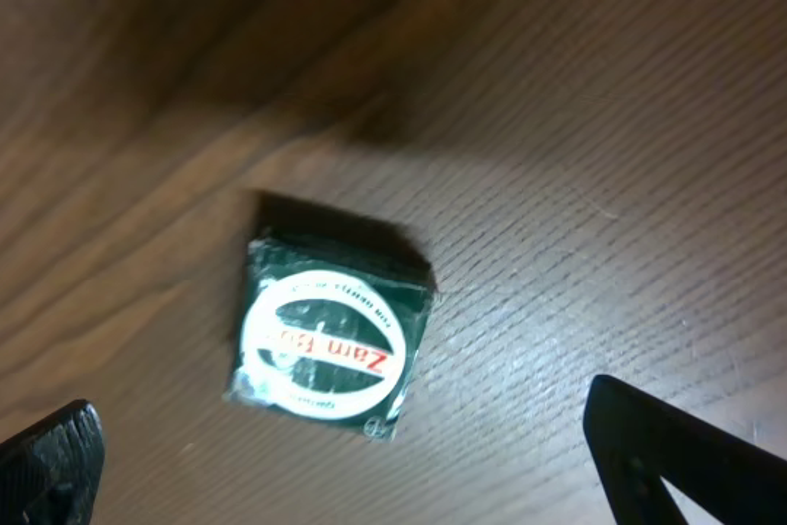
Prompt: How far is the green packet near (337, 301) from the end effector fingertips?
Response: Looks like 64 millimetres.

